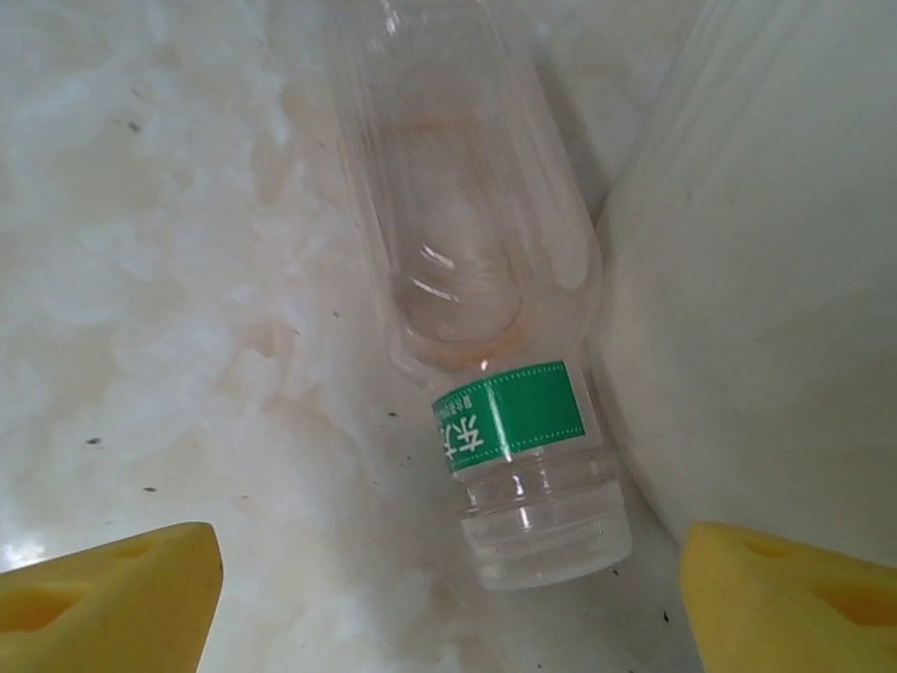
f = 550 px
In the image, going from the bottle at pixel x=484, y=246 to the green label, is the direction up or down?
Down.
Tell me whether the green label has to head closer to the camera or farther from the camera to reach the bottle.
Farther.
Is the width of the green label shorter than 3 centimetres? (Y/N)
Y.
